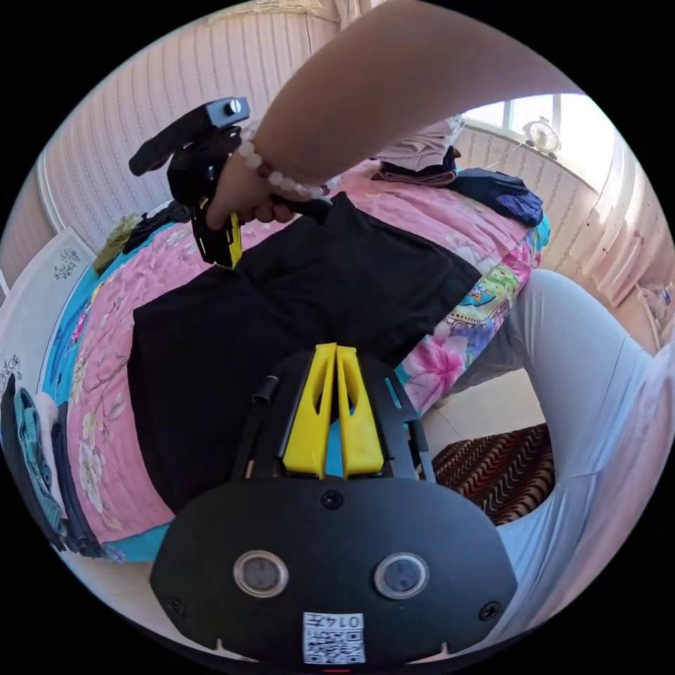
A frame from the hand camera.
Input: depth check: the point at (380, 249) vs the point at (207, 451), which is farther
Output: Comparing the point at (207, 451) and the point at (380, 249), the more distant object is the point at (380, 249).
Input: From the camera, how far is the point at (354, 307)?
Output: From where the picture was taken, the point at (354, 307) is about 23.3 cm away.
Input: What distance is the point at (270, 233) from the camera at?
Output: Looking through the camera, the point at (270, 233) is about 39.5 cm away.
Input: Depth estimate for the point at (471, 255), please.
Output: The z-distance from the camera to the point at (471, 255) is 29.4 cm.
Input: please estimate depth for the point at (230, 281)
Output: The camera sees the point at (230, 281) at a depth of 27.4 cm.
Input: Not the pixel distance, the real one: how far is the point at (382, 420) from the point at (471, 255)?
Output: A string stretched from the point at (382, 420) to the point at (471, 255) would measure 36.8 cm.
